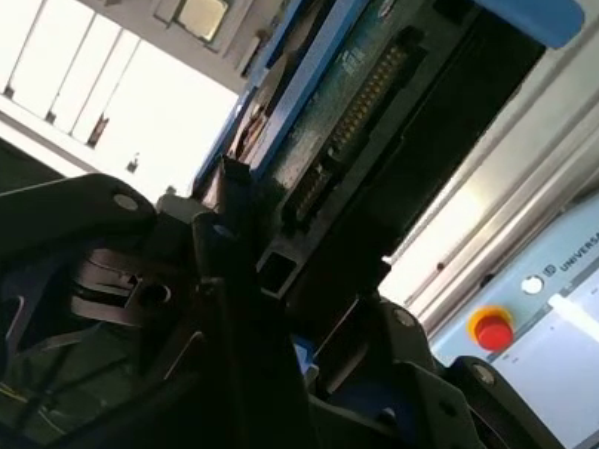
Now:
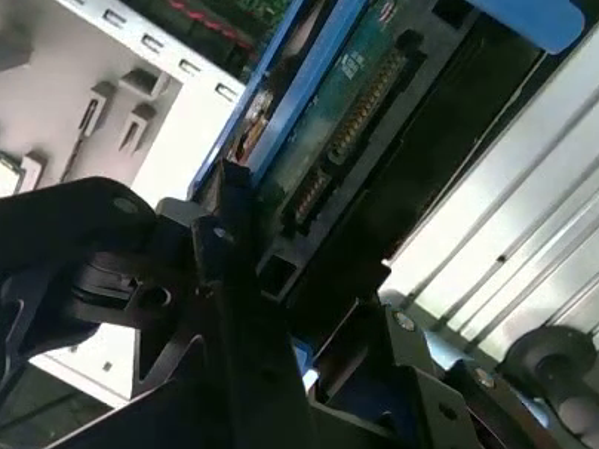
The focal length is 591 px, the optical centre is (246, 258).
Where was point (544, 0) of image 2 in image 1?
moved
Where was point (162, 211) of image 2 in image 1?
on the gripper
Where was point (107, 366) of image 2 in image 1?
hidden
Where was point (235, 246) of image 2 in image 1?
on the gripper
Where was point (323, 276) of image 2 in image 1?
moved
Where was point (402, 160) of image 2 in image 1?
moved
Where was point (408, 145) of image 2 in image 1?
moved
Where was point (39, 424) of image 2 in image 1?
[93, 391]
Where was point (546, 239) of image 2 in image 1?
out of view
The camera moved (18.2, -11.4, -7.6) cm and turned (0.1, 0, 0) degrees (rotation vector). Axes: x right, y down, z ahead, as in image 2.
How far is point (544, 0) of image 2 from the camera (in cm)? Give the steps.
In image 1: it moved, so can't triangulate
Depth ≈ 9.9 cm
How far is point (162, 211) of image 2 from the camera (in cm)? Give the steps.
In image 1: it moves with the camera, so can't triangulate
Depth ≈ 12.0 cm
